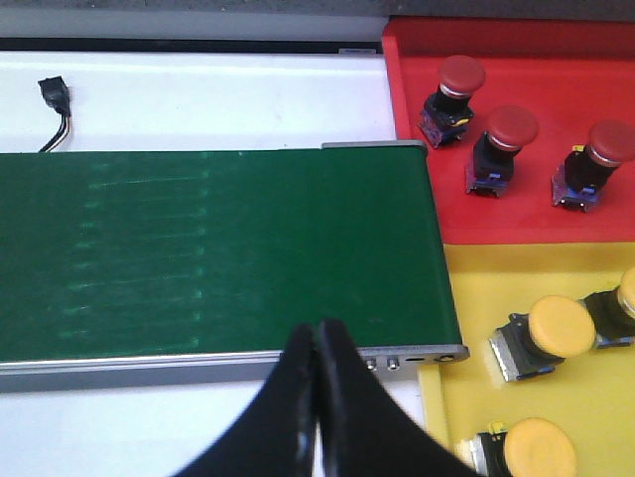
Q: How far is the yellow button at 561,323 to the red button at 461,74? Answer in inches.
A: ~8 in
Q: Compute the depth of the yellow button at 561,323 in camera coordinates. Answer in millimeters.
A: ~292 mm
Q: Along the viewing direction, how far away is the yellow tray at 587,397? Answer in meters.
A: ~0.34 m
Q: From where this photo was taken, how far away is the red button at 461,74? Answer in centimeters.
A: ~39 cm
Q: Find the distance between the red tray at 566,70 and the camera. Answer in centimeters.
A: ~50 cm
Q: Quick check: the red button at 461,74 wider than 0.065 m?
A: no
